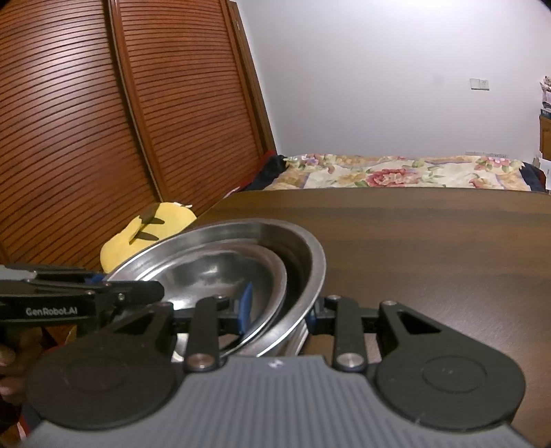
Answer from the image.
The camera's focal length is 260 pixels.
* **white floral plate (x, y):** No white floral plate visible
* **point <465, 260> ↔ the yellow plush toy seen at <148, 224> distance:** 84.2 cm
